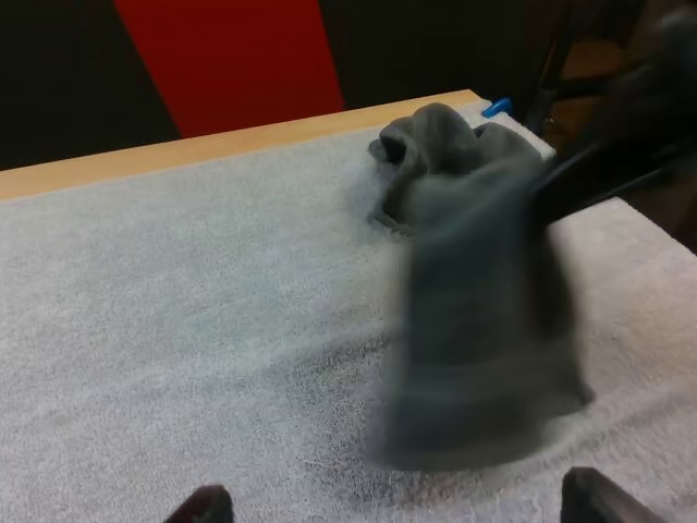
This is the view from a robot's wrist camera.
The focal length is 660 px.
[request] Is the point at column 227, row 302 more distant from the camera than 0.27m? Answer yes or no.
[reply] yes
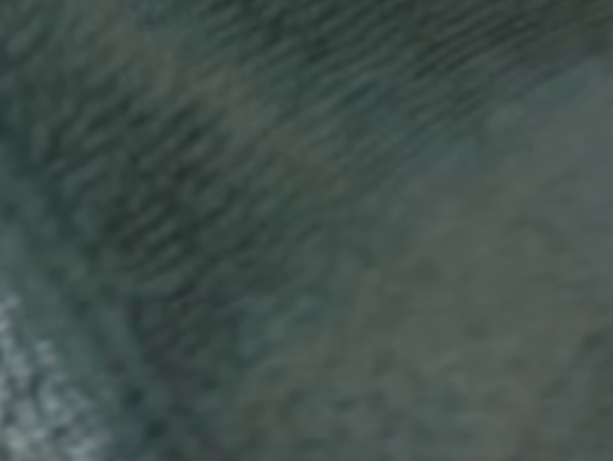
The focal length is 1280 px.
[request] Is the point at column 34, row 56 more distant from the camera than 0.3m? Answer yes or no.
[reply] no
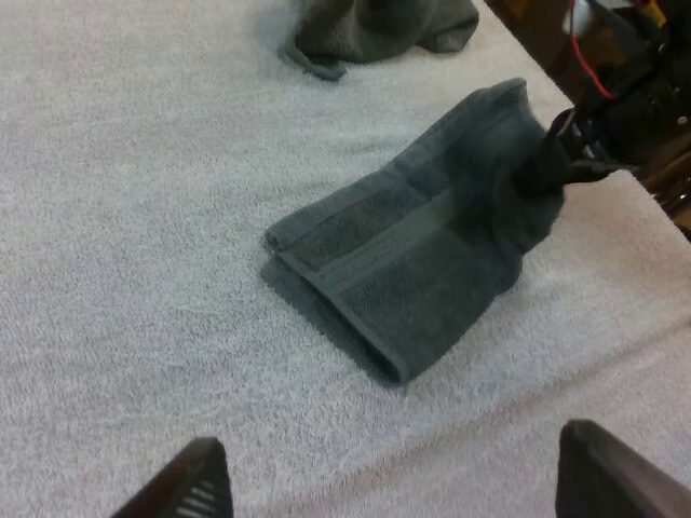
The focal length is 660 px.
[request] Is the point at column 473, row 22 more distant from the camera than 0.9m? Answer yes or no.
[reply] no
